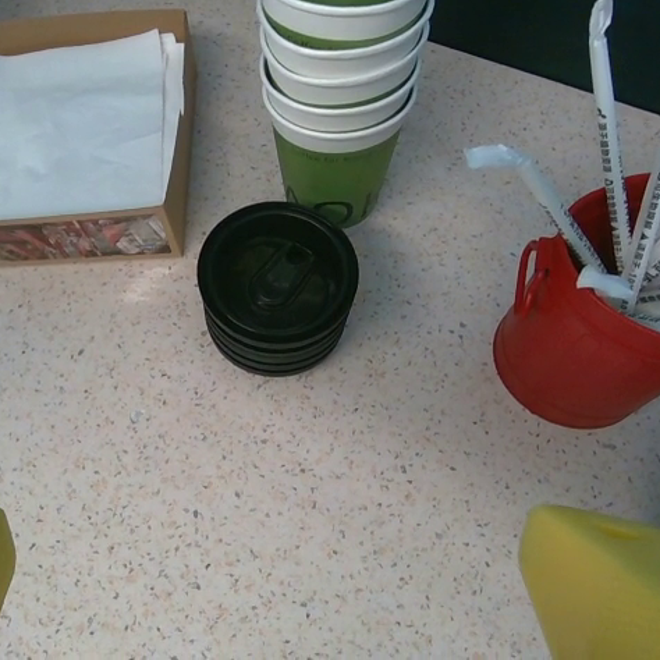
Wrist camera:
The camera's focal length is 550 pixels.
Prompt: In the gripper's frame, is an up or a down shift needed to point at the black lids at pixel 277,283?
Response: To aim directly at the black lids at pixel 277,283, the end effector must shift, in its own frame, down.

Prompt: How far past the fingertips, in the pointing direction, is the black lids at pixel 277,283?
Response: 232 millimetres or so.

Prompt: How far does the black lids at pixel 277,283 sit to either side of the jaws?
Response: Roughly 10 millimetres right for the black lids at pixel 277,283.

